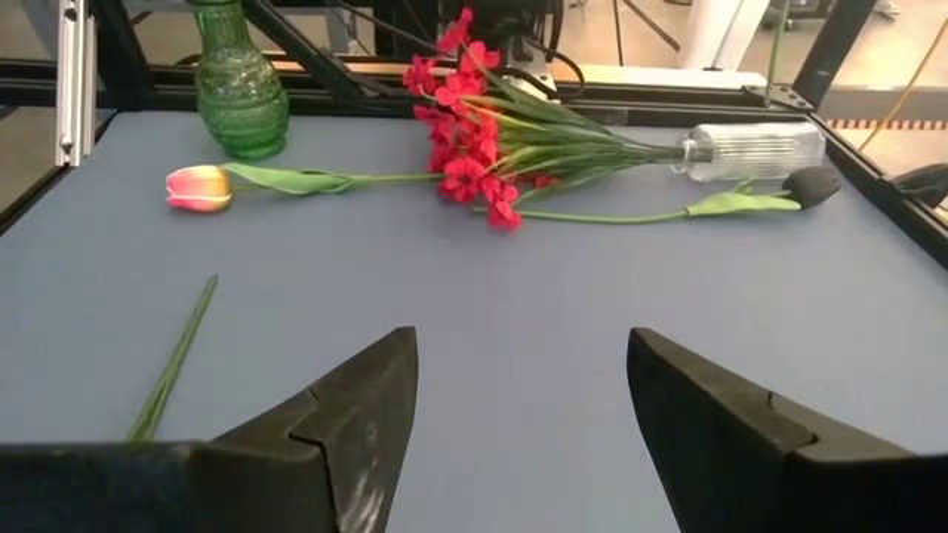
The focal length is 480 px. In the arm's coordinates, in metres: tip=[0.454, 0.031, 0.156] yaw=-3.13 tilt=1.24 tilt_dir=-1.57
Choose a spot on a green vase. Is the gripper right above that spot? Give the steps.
Green vase: pixel (242, 96)
Where the gripper would land: below the picture
Offset right in the picture ~ -0.208 m
Offset up in the picture ~ 0.322 m
Picture right, in the arm's axes = (cos(yaw), sin(yaw)) = (cos(-3.13), sin(-3.13)) = (-1.000, -0.012)
Picture up, in the arm's axes = (-sin(yaw), cos(yaw)) = (0.012, -1.000)
Move = offset right * picture right + offset up * picture up = -0.208 * (-1.000, -0.012) + 0.322 * (0.012, -1.000) = (0.212, -0.320) m
Target = tip + move = (0.454, 0.031) + (0.212, -0.320) = (0.666, -0.289) m
Distance to move = sqrt(0.212**2 + (-0.320)**2) = 0.384 m
Lined up (within 0.02 m)? 0.384 >= 0.02, so no
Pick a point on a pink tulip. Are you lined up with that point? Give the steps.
Pink tulip: pixel (196, 184)
Where the gripper would land: below the picture
Offset right in the picture ~ -0.224 m
Offset up in the picture ~ 0.247 m
Picture right, in the arm's axes = (cos(yaw), sin(yaw)) = (cos(-3.13), sin(-3.13)) = (-1.000, -0.012)
Picture up, in the arm's axes = (-sin(yaw), cos(yaw)) = (0.012, -1.000)
Move = offset right * picture right + offset up * picture up = -0.224 * (-1.000, -0.012) + 0.247 * (0.012, -1.000) = (0.227, -0.244) m
Target = tip + move = (0.454, 0.031) + (0.227, -0.244) = (0.681, -0.213) m
Distance to move = sqrt(0.227**2 + (-0.244)**2) = 0.333 m
Lined up (within 0.02 m)? 0.333 >= 0.02, so no
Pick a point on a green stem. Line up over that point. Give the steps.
Green stem: pixel (150, 416)
Where the gripper would land: below the picture
Offset right in the picture ~ -0.180 m
Offset up in the picture ~ 0.071 m
Picture right, in the arm's axes = (cos(yaw), sin(yaw)) = (cos(-3.13), sin(-3.13)) = (-1.000, -0.012)
Picture up, in the arm's axes = (-sin(yaw), cos(yaw)) = (0.012, -1.000)
Move = offset right * picture right + offset up * picture up = -0.180 * (-1.000, -0.012) + 0.071 * (0.012, -1.000) = (0.181, -0.069) m
Target = tip + move = (0.454, 0.031) + (0.181, -0.069) = (0.635, -0.038) m
Distance to move = sqrt(0.181**2 + (-0.069)**2) = 0.194 m
Lined up already (within 0.02 m)? 0.194 >= 0.02, so no
